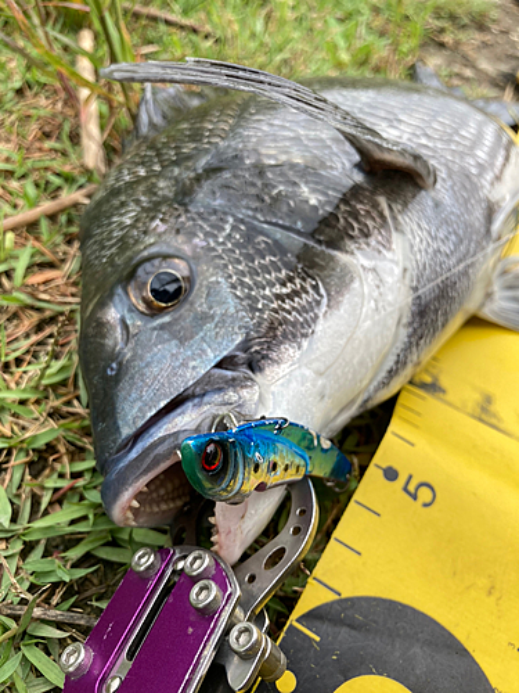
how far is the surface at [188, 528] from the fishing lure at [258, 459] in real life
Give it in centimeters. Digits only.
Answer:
5.2
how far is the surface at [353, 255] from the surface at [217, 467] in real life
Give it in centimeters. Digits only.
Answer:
9.0
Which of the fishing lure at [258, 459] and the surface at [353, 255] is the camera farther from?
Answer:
surface at [353, 255]
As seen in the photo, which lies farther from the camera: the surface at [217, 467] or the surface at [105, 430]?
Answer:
surface at [105, 430]
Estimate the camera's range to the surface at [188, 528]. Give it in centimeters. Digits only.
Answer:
23.4
